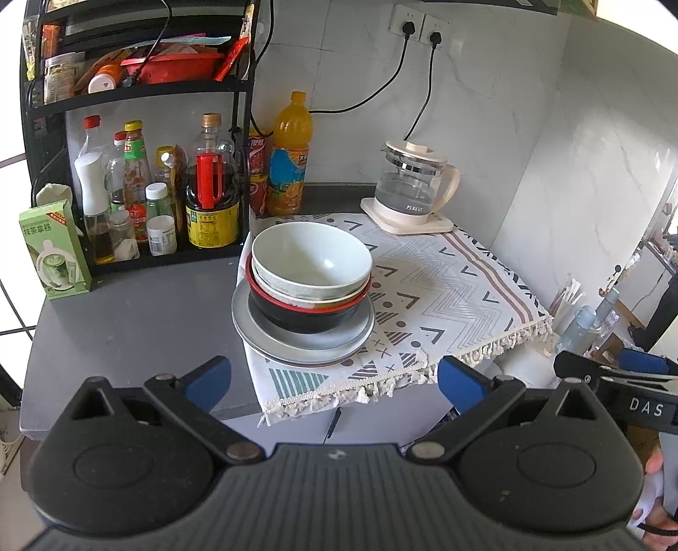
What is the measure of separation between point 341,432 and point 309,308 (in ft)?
1.070

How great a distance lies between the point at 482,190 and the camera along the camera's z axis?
1064mm

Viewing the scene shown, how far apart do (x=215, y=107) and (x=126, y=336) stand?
0.467 m

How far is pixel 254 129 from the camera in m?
0.590

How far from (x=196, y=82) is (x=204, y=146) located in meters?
0.110

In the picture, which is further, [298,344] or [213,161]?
[213,161]

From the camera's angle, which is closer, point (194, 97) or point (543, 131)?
point (194, 97)

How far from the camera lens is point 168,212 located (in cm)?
49.6

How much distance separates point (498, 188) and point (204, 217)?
1088mm

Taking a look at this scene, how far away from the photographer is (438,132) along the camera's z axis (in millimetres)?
817

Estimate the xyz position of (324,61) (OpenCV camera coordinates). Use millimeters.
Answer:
(-24, -486, 570)

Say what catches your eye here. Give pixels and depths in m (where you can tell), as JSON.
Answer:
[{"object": "dark grey tabletop", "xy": [127, 322], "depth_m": 0.403}, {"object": "orange drink bottle", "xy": [290, 157], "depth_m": 0.611}, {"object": "black rack", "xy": [140, 93], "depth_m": 0.337}, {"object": "glass kettle", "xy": [413, 187]}]

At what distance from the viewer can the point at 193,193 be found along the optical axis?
0.484 meters

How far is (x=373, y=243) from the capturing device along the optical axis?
0.681 meters

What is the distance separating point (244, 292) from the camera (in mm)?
435

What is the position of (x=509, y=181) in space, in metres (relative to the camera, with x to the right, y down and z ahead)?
(0.707, -0.412, 1.095)

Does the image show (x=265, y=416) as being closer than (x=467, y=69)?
Yes

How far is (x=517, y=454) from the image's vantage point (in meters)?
0.053
